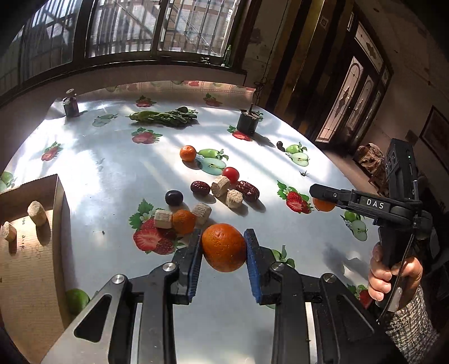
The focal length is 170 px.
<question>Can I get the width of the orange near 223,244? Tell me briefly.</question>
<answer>roughly 26 mm</answer>
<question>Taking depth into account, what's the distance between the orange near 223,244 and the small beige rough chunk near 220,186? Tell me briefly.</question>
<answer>About 180 mm, straight-line.</answer>
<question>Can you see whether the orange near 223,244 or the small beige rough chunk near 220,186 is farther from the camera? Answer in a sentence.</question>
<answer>The small beige rough chunk is the farther one.</answer>
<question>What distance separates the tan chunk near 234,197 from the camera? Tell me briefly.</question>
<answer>275 mm.</answer>
